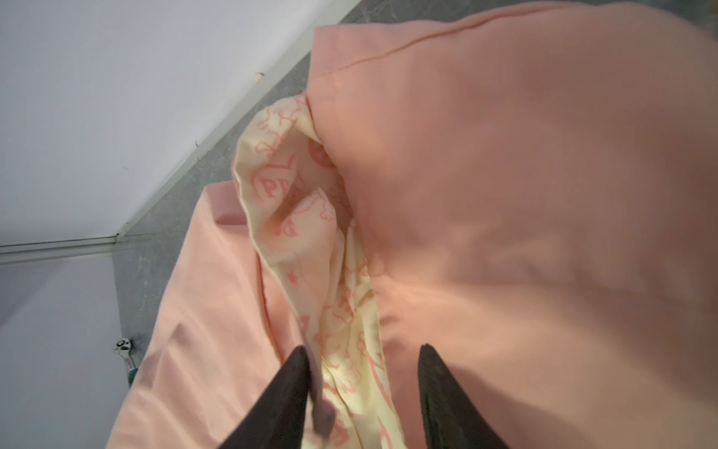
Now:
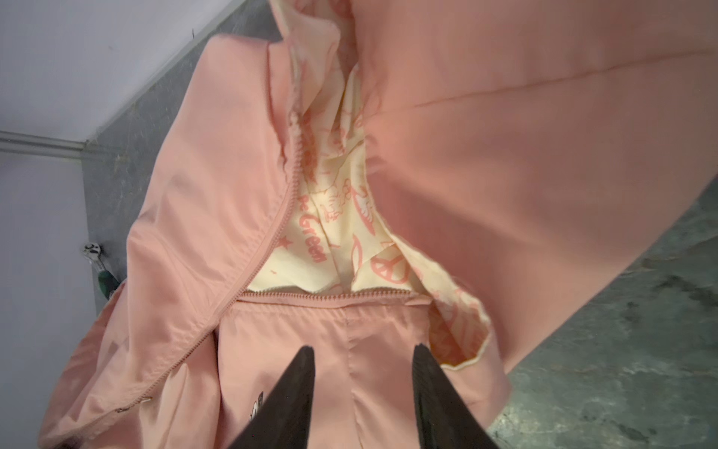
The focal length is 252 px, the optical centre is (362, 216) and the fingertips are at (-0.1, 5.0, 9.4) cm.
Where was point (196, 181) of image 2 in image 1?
[199, 340]
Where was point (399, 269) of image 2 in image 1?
out of view
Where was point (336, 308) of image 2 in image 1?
out of view
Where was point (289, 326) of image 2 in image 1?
out of view
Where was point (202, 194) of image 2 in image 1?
[203, 365]
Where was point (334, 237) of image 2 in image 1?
[355, 406]
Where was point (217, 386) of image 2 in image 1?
out of view
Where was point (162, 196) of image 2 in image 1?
[164, 348]
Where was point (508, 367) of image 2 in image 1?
out of view
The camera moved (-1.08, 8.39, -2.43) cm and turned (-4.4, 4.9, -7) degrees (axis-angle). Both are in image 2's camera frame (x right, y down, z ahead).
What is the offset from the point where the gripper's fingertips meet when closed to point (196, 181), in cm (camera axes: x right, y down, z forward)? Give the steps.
Same point in image 1: (199, 340)
Lens distortion: small
Without the rotation = (199, 340) rotated by (4.4, -4.9, 7) degrees = (159, 301)
Parallax in y = 301 - 181 = 120 px
Pixels from centre = 301 - 216 = 85 px
Depth = (focal length · move down - pixels from centre · move ahead) / parallax = (252 · 8.39 - 85 · (-2.43)) / 120 = (2114.28 - (-206.55)) / 120 = 2320.83 / 120 = 19.3 cm
Right of the camera ≈ -12.7 cm
Down from the camera ≈ -2.5 cm
From the fingertips = (right, down, depth) - fingertips = (-12.7, -2.5, 19.3) - (-0.1, 5.0, 9.4) = (-12.6, -7.5, 9.9) cm
Would the fingertips close on that exact spot? no
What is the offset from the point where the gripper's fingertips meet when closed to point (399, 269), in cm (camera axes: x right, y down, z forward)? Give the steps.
Same point in image 1: out of view, so can't triangulate
Estimated depth ≈ 16.6 cm
Right of the camera ≈ 2.4 cm
Down from the camera ≈ 3.3 cm
From the fingertips = (right, down, depth) - fingertips = (2.4, 3.3, 16.6) - (-0.1, 5.0, 9.4) = (2.5, -1.7, 7.2) cm
Would the fingertips close on that exact spot? no
